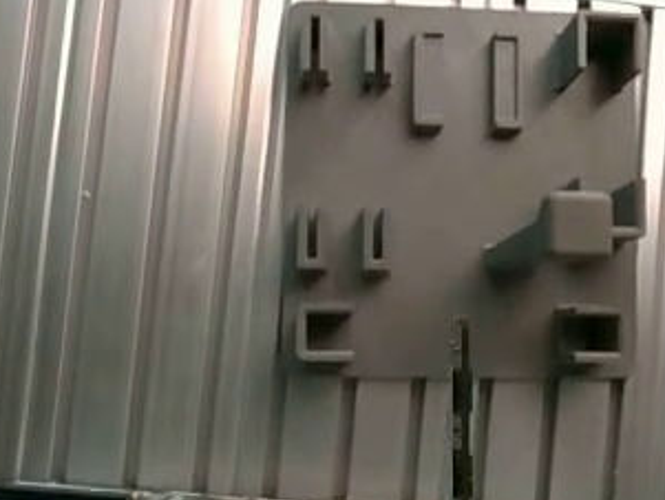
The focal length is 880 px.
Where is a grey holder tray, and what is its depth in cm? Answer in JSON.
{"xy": [460, 164], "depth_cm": 51.1}
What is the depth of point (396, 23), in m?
0.51
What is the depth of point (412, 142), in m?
0.51
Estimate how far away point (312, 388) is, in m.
0.50
